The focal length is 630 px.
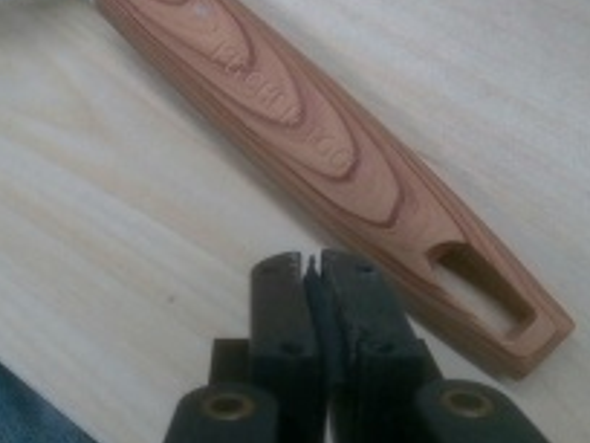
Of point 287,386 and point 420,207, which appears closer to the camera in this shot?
point 287,386

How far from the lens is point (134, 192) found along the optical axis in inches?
5.84

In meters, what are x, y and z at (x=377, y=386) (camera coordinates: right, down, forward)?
(0.010, 0.020, 0.074)

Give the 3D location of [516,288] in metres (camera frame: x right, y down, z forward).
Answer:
(0.044, 0.013, 0.127)

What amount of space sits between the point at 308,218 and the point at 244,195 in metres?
0.016

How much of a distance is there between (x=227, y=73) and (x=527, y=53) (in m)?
0.063

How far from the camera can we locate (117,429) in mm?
144

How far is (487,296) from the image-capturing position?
13.2cm

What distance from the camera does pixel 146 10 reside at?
0.473 feet

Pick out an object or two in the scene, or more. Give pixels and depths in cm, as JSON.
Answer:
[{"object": "handle", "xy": [322, 143], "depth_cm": 13.5}]

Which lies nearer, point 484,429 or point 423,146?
point 484,429

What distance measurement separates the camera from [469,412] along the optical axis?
6.8cm

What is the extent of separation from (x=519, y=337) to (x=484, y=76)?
54 mm

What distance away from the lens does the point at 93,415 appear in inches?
5.73

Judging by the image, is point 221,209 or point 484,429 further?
point 221,209

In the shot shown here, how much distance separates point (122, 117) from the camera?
0.490ft

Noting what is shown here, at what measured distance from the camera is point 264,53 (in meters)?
0.139

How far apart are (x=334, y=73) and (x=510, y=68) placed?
0.037 metres
